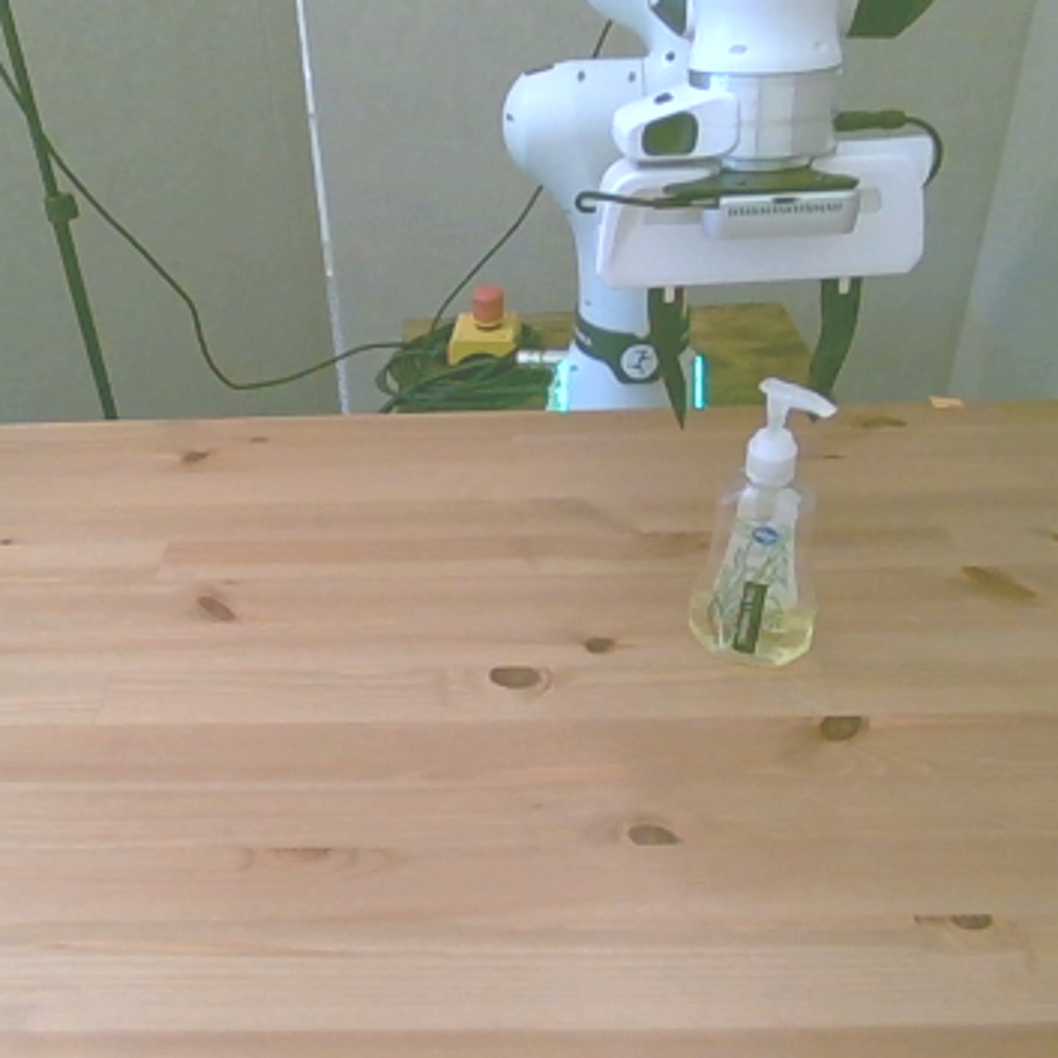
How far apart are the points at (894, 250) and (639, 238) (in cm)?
15.3
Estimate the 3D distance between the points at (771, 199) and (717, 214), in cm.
3.2
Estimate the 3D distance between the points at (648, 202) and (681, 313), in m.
0.075
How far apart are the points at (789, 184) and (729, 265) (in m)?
0.059
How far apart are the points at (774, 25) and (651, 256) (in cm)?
14.4
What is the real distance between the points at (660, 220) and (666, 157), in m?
0.044
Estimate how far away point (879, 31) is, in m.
0.734
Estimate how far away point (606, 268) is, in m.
0.720
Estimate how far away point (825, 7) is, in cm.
63.8
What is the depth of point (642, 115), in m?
0.692
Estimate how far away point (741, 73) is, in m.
0.650
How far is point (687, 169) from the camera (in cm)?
68.4
